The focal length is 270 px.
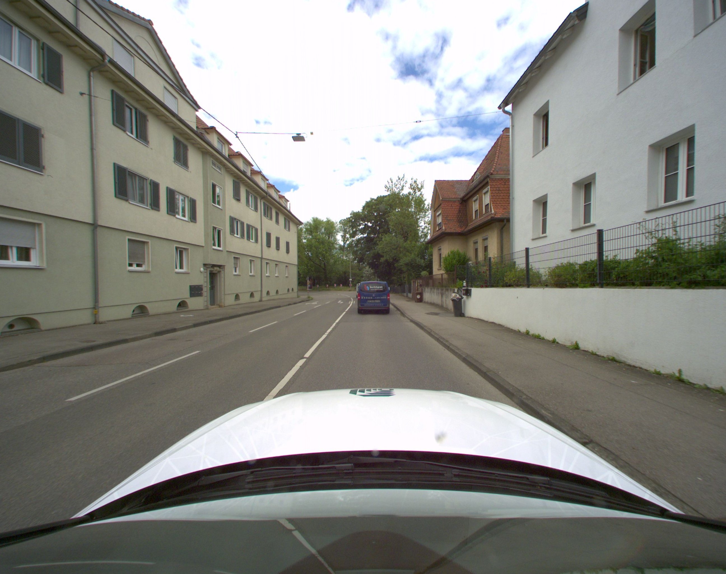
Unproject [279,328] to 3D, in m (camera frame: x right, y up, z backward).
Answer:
(-3.33, -1.58, -10.15)

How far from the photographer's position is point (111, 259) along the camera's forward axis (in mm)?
11106

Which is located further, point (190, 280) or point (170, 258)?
point (190, 280)

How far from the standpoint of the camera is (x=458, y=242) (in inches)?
781

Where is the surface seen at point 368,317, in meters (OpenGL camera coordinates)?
(0.04, -1.60, -13.49)

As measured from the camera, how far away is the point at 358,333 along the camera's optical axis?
8.62 metres

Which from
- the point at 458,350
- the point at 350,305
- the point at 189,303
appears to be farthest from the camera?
the point at 350,305

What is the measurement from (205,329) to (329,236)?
62010 millimetres

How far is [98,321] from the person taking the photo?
34.4 feet

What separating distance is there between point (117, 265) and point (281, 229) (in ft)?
72.6

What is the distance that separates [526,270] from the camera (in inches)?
378

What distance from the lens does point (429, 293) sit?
794 inches

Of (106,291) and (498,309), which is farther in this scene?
(106,291)

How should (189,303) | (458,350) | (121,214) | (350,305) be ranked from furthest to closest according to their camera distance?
(350,305)
(189,303)
(121,214)
(458,350)

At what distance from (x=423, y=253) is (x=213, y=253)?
1949cm

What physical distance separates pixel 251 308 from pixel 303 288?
59.6 m

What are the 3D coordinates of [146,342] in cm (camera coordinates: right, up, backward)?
(-652, -165, -799)

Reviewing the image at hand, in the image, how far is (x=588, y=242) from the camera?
707 centimetres

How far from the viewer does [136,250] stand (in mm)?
12525

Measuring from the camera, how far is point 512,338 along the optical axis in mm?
7113

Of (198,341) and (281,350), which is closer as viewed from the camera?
(281,350)

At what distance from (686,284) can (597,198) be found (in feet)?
10.7

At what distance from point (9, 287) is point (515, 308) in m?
15.1
